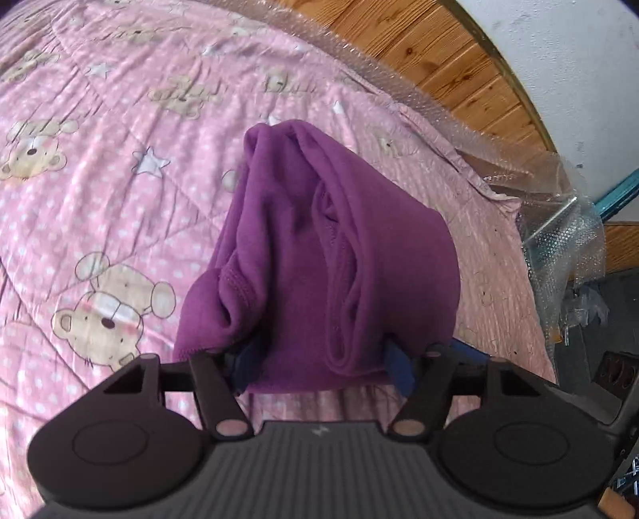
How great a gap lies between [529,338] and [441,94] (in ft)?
1.548

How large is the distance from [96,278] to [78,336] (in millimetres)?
32

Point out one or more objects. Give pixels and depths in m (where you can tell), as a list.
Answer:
- folded purple garment (320, 256)
- pink teddy-bear bedspread (100, 168): 0.140 m
- wooden headboard (459, 64): 0.366 m

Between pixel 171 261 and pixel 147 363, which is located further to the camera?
pixel 171 261

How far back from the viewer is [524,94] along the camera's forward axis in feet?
1.301

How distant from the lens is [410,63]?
0.378 metres

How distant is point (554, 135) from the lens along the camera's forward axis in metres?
0.472

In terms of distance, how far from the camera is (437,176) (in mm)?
440

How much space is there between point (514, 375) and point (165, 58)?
13.26 inches

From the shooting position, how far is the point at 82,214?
12.6 cm

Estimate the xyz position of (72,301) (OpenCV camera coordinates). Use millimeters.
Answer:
(-124, 13, 111)

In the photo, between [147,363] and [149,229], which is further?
[149,229]

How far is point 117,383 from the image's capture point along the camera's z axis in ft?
0.229

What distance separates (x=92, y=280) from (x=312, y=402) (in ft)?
0.465

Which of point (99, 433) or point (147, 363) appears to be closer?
point (99, 433)

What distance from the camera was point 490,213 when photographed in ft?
1.846

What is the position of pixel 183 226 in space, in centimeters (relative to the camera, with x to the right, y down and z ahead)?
(-8.3, -2.9, 16.5)

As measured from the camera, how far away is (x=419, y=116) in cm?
44.0
